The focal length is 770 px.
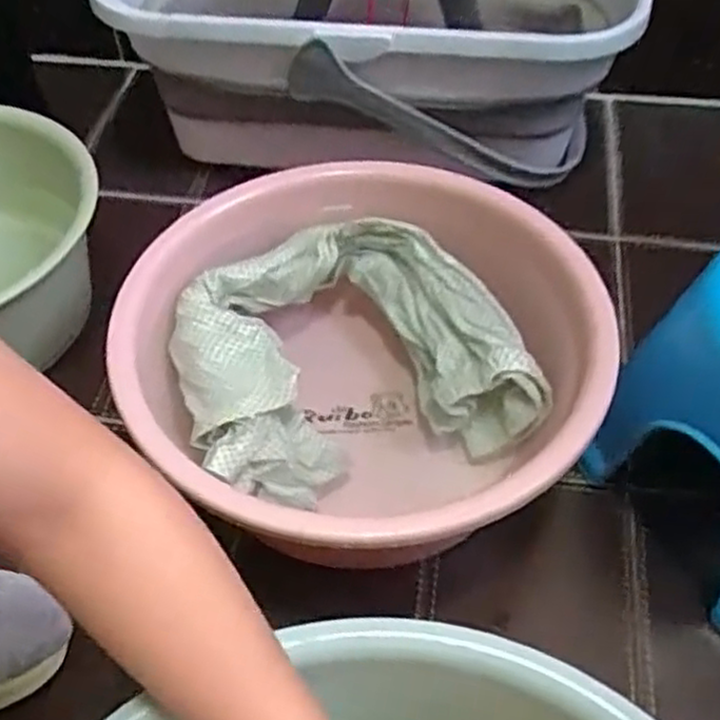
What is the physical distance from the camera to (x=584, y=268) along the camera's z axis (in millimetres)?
552

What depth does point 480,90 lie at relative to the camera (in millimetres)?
751

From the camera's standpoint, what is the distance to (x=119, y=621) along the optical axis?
1.019 feet

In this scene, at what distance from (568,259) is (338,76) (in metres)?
0.305

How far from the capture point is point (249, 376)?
21.57 inches

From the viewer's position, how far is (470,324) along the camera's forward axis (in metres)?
0.585

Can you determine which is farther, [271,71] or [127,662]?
[271,71]

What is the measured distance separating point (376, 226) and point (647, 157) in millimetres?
599

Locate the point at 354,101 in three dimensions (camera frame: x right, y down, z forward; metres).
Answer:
(-0.006, -0.241, 0.753)

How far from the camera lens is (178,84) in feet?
2.793

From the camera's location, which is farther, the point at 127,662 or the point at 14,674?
the point at 14,674

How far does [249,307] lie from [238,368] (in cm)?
7.4

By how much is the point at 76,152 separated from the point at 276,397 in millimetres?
351

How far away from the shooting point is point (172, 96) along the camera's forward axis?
0.876 metres

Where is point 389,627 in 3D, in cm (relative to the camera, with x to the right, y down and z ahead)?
(1.6, 14.1, 39.6)

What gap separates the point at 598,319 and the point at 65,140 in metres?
0.509

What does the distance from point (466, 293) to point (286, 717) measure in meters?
0.365

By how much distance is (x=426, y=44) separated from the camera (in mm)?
705

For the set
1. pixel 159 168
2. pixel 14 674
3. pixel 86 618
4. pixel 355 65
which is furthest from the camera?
pixel 159 168

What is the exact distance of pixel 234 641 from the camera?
31.4 cm

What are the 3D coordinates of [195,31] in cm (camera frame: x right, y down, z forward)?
(-15.8, -31.2, 76.6)

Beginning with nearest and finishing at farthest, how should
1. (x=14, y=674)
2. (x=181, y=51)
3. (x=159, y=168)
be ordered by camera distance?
1. (x=14, y=674)
2. (x=181, y=51)
3. (x=159, y=168)

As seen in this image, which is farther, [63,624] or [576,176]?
[576,176]
